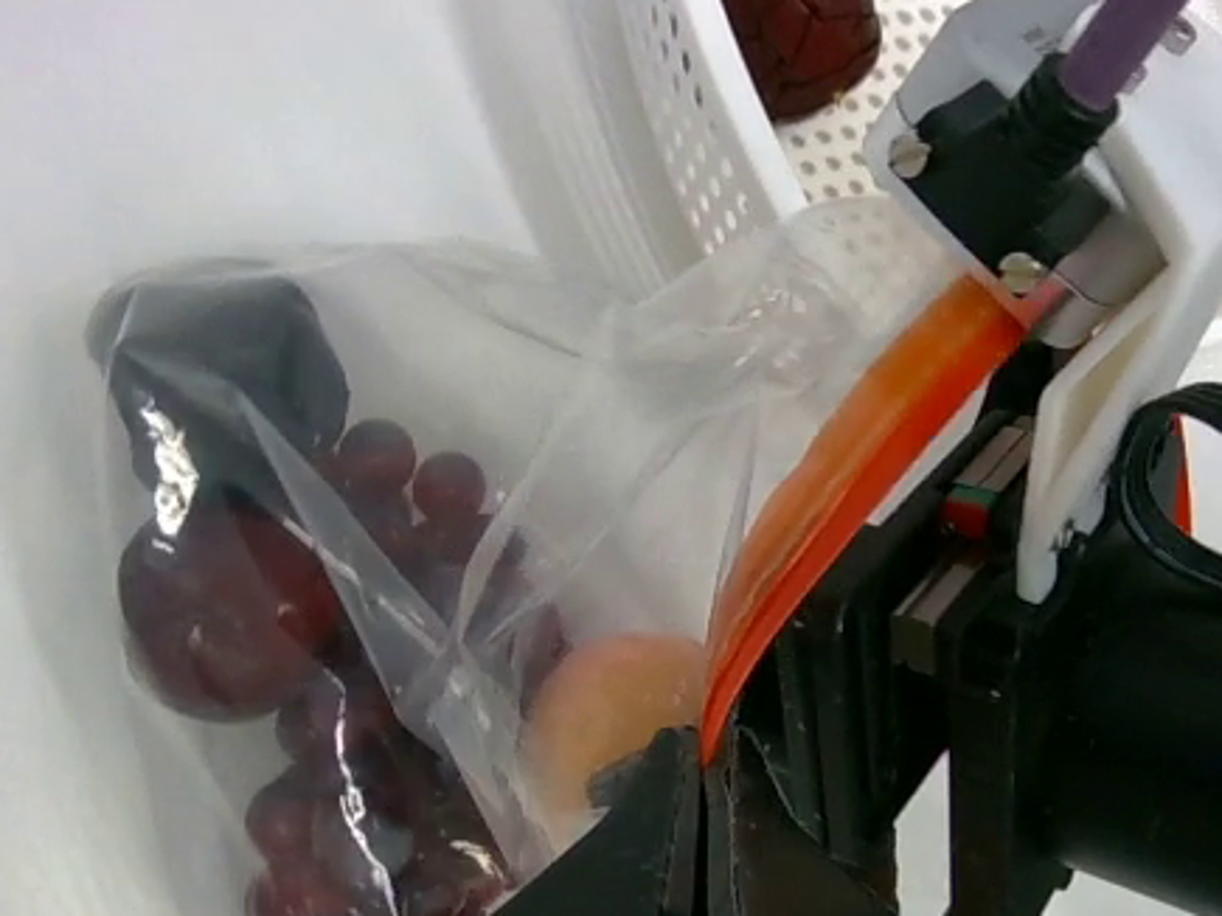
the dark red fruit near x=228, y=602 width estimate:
0.05 m
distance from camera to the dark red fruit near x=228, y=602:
0.27 m
